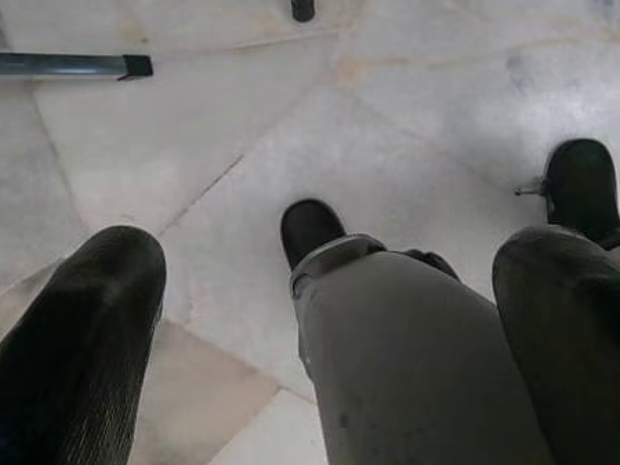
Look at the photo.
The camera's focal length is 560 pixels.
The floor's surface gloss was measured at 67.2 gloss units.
<question>How far away from the viewer does the spot at (562, 141) sit in inches? Answer in JSON.</question>
<answer>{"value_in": 22.9}</answer>
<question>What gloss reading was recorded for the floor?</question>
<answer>67.2 gloss units</answer>
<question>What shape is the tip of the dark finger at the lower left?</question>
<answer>Rounded</answer>
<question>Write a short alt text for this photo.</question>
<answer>Black and grey gripper parts reach out over a pale stone-like tiled floor.</answer>
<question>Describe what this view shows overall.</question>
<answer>The camera looks down at a pale tiled floor with tan patches and dark seams. Black, rounded finger-like parts and a wide grey piece reach in from the bottom of the view. Near the top are a dark bar with a black end and a small black tip.</answer>
